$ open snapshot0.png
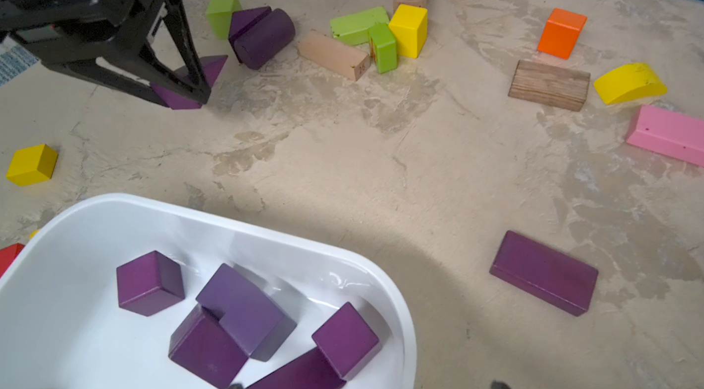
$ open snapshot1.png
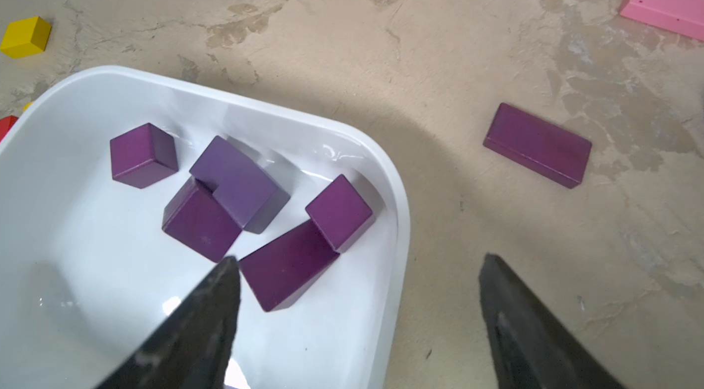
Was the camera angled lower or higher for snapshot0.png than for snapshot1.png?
higher
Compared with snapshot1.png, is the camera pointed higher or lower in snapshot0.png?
higher
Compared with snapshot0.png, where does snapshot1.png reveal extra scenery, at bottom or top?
bottom
